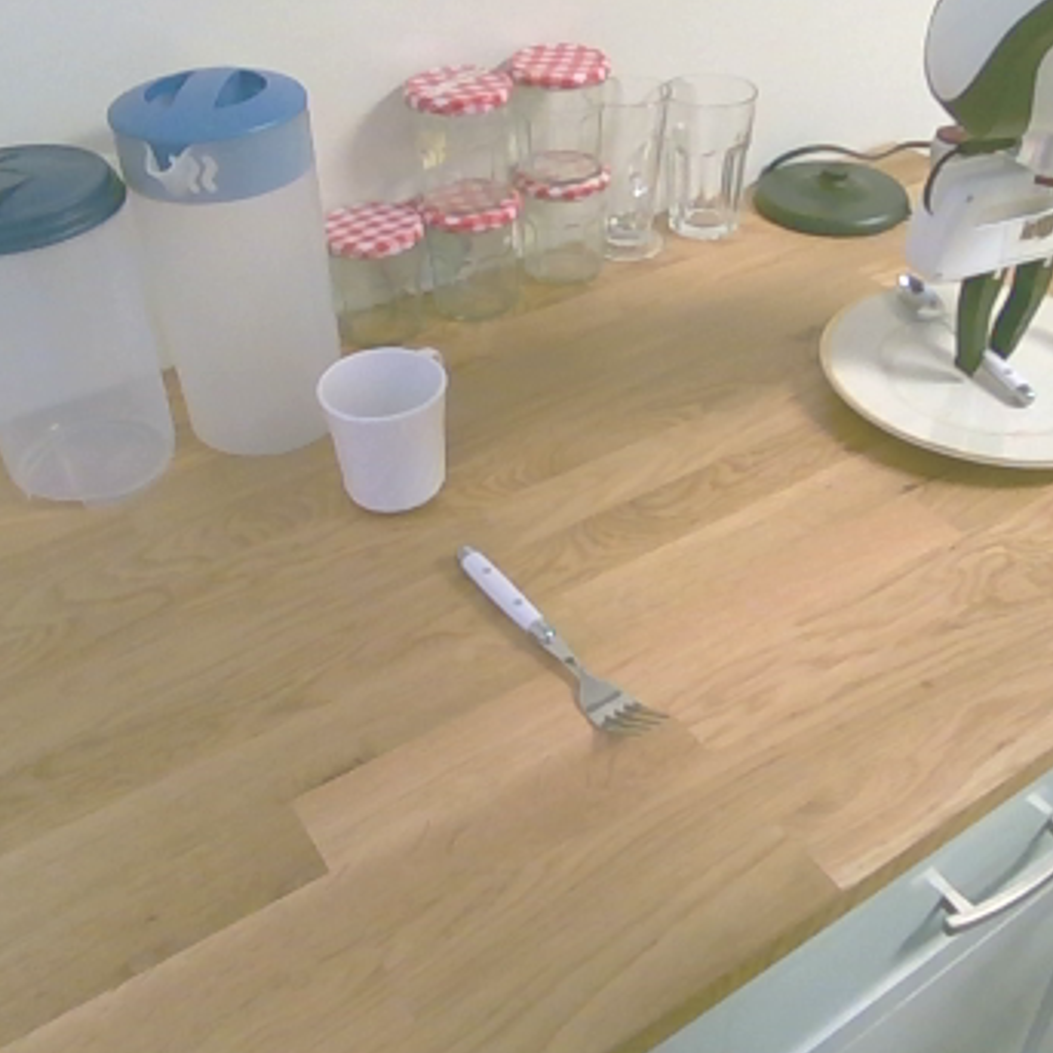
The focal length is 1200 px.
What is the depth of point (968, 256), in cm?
80.9
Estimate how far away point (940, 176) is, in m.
0.774
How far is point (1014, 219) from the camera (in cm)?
81.0
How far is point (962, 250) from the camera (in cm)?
80.2
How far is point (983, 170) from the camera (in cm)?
78.4
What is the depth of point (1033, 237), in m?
0.829
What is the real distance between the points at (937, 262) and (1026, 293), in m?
0.116
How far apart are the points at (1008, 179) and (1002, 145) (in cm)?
2.2
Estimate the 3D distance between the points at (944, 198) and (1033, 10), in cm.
19.2
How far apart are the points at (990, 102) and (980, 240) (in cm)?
17.4
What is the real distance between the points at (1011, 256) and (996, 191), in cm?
6.3
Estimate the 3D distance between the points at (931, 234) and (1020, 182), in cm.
6.9
